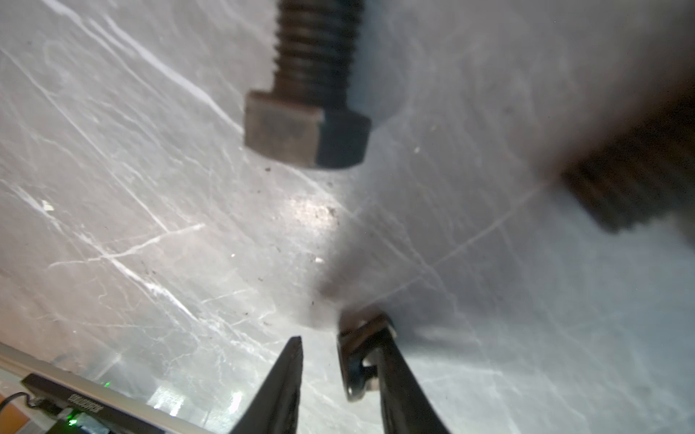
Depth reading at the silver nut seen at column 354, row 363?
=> 92 mm
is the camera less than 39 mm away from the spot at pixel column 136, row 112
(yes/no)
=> no
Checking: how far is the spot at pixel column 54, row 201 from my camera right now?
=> 112 mm
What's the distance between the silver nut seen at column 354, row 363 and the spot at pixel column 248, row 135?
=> 85 mm
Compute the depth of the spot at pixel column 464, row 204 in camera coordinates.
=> 63 mm
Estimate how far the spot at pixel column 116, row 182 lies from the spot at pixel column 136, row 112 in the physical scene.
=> 34 mm
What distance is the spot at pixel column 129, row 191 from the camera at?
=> 95 mm
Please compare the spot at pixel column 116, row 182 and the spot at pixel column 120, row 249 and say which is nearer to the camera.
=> the spot at pixel column 116, row 182
